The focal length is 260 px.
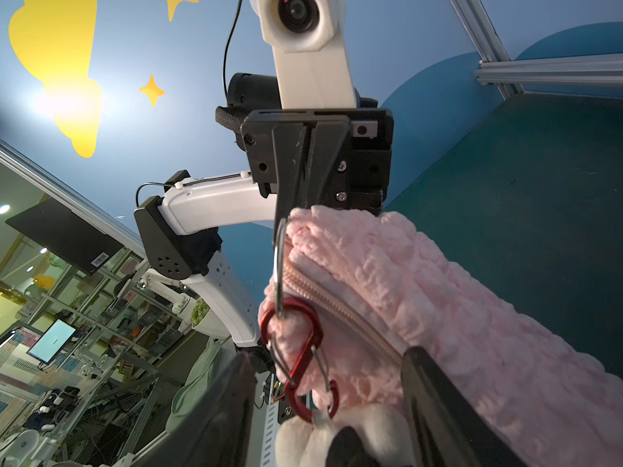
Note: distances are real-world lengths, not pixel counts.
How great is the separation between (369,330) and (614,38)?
2.004 feet

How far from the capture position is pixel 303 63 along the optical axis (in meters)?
0.151

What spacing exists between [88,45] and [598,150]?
3.363ft

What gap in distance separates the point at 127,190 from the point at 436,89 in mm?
875

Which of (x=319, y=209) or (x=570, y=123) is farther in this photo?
(x=570, y=123)

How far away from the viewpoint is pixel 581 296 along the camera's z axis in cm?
30.3

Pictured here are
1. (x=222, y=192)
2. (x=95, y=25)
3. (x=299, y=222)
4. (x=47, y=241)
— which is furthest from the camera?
(x=47, y=241)

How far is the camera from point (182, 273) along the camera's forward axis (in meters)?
0.408

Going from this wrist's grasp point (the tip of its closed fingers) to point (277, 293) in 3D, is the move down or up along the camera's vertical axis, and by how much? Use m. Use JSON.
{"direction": "up", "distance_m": 0.026}

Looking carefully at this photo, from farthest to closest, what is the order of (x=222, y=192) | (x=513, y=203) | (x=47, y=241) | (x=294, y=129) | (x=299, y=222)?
(x=47, y=241) → (x=513, y=203) → (x=222, y=192) → (x=294, y=129) → (x=299, y=222)

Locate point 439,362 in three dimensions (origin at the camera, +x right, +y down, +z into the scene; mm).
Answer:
(44, 41, 90)

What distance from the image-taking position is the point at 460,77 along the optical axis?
618 mm

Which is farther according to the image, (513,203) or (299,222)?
(513,203)

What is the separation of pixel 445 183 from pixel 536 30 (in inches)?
12.23

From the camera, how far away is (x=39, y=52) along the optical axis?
61.1 cm

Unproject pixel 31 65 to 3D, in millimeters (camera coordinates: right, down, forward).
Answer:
(-662, -371, 623)

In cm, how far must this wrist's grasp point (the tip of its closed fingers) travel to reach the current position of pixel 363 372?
1.8

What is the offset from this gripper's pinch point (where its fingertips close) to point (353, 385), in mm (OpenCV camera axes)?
(13, 8, 7)

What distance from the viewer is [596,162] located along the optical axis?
1.243ft

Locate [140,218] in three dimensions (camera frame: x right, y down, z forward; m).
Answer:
(-0.230, -0.020, 0.359)

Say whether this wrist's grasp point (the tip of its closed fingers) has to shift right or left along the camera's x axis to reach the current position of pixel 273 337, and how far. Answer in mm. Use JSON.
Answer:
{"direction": "left", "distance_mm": 18}

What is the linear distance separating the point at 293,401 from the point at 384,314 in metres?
0.051

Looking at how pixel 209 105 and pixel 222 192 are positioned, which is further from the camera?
pixel 209 105

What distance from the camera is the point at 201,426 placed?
0.065 metres

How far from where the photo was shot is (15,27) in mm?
589

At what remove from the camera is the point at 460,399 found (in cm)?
6.5

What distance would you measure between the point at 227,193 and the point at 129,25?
0.562 m
